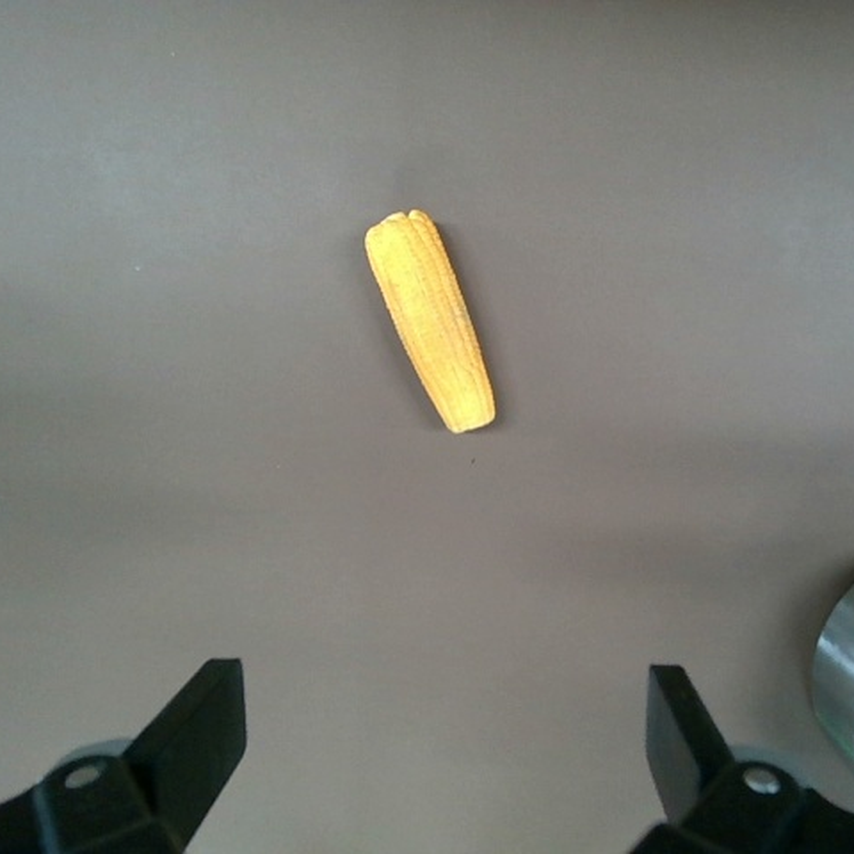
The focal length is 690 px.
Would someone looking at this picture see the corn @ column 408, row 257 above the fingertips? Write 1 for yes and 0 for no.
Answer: 1.
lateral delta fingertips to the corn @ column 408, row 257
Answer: About 1.8 inches to the left.
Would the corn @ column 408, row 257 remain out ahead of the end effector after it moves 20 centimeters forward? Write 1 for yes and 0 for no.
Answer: 1
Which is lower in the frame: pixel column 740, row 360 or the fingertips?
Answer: The fingertips are lower in the frame.
